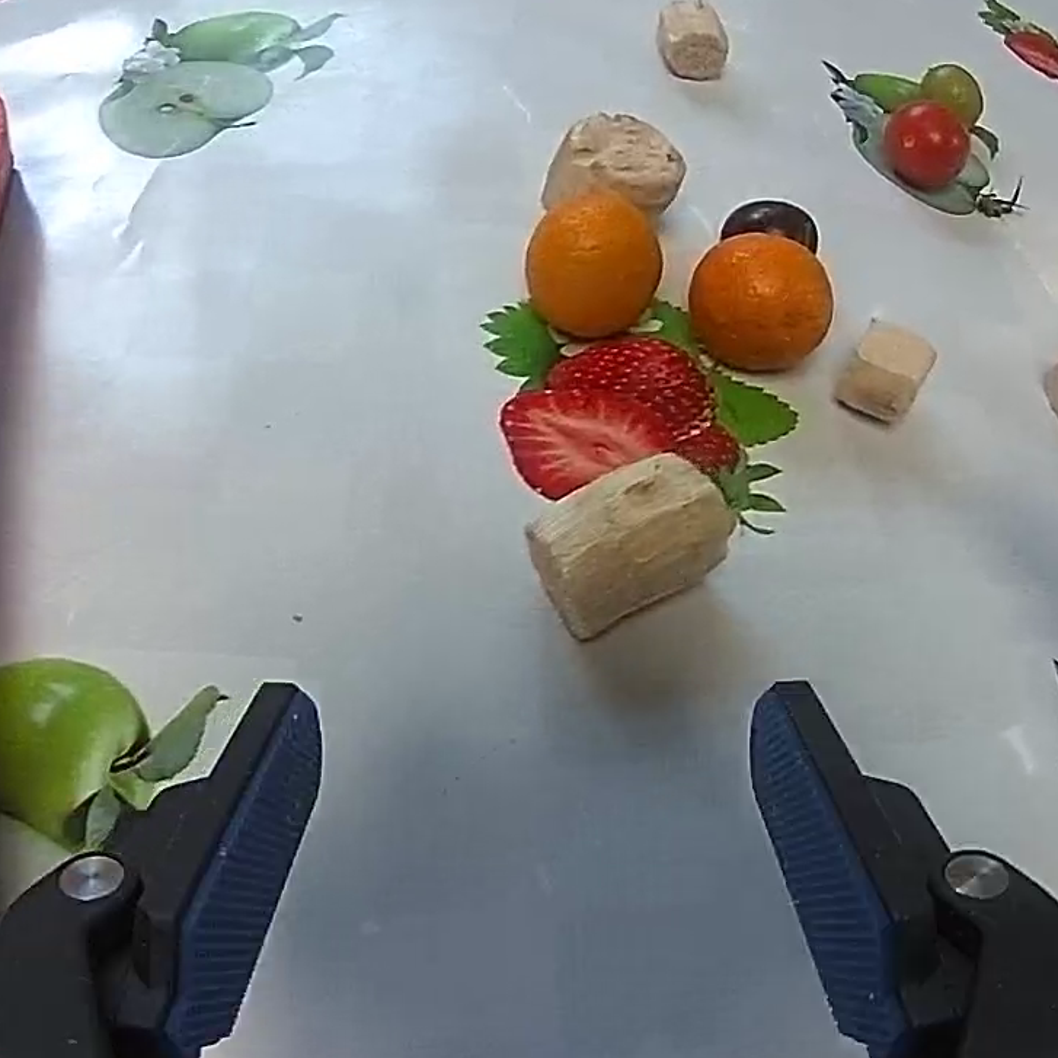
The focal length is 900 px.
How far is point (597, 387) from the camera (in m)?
0.221
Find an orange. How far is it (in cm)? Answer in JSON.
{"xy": [590, 246], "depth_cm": 20.7}
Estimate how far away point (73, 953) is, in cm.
6.3
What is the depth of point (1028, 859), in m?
0.164
